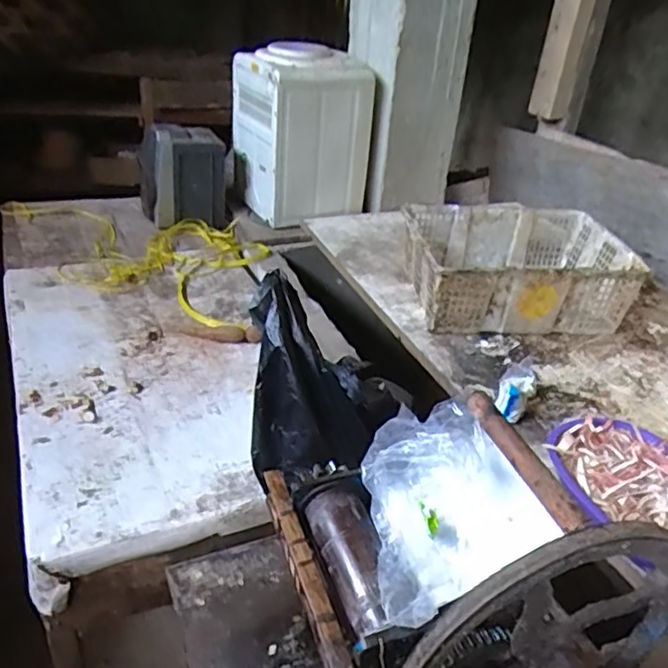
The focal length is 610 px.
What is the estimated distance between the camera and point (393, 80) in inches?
69.80

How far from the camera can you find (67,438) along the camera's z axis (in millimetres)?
990

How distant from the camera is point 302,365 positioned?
2.991ft

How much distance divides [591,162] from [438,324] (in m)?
0.805

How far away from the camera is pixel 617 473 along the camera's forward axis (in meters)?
0.862

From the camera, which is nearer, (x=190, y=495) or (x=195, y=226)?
(x=190, y=495)

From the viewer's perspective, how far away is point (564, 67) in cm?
180.7

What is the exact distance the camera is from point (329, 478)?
1.953 feet

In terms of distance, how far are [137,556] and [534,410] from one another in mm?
697

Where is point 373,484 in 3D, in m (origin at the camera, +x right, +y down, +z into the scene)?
(0.036, 0.139, 0.562)

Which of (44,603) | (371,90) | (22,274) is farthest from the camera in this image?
(371,90)

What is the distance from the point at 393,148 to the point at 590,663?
59.39 inches

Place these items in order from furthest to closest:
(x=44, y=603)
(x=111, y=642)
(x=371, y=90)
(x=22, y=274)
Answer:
1. (x=371, y=90)
2. (x=22, y=274)
3. (x=111, y=642)
4. (x=44, y=603)

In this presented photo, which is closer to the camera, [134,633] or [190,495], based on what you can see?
[190,495]

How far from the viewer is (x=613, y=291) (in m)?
1.280

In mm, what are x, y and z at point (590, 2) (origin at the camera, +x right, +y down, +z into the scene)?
(723, -934, 1722)

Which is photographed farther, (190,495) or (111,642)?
(111,642)

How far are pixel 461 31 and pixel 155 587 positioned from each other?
1.531 m

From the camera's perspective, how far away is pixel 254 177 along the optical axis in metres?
1.762

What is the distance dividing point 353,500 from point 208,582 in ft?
0.966

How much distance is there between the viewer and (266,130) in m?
1.615

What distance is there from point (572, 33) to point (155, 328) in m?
1.447

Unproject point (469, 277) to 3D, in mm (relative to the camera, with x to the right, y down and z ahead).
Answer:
(272, -114, 1227)
